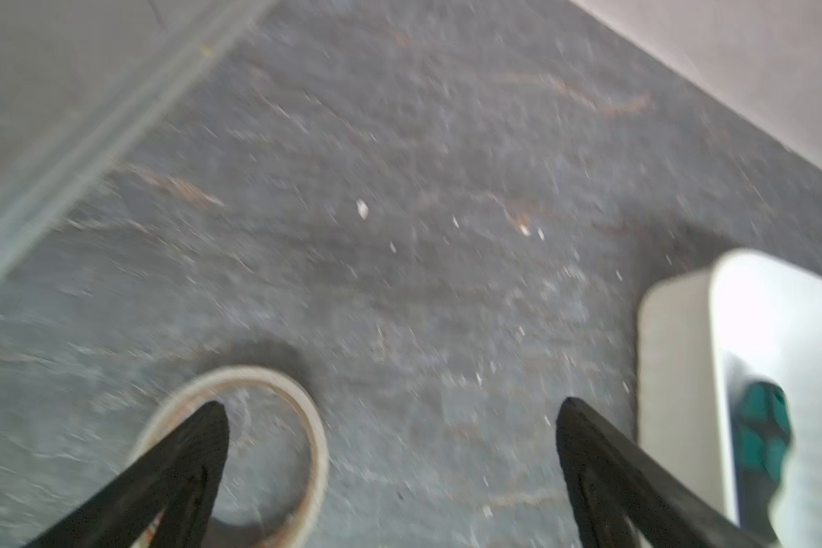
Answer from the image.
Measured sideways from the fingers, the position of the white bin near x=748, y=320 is two hundred ninety-six millimetres to the right.
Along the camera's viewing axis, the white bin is two hundred eighty millimetres out.
